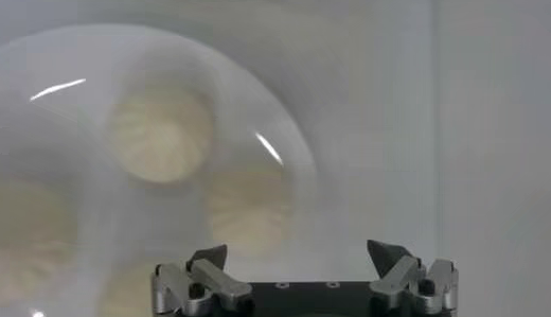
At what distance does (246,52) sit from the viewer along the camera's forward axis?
0.333 metres

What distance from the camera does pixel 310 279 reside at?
1.061 feet

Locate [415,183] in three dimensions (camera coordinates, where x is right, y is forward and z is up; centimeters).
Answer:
(16.5, 40.4, -3.0)

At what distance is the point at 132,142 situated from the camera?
0.278m

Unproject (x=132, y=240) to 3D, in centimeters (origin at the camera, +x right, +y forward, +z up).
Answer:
(-11.1, 27.2, -6.4)

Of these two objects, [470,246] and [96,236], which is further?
[470,246]

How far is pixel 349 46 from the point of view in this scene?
1.260ft

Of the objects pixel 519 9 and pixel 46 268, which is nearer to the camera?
pixel 46 268

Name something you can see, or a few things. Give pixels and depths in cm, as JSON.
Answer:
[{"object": "baozi", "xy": [162, 135], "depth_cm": 28.8}, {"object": "plate", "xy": [5, 75], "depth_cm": 23.5}]

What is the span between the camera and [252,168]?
1.029ft

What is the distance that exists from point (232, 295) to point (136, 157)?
17.0 centimetres

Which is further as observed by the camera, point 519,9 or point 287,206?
point 519,9

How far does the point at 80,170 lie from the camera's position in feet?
0.857

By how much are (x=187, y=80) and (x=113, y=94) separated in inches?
2.25

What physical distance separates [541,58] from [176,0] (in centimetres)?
35.6

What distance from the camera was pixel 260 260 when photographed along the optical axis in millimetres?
309

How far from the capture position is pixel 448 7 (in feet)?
1.470

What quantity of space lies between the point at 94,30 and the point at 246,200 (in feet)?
0.575
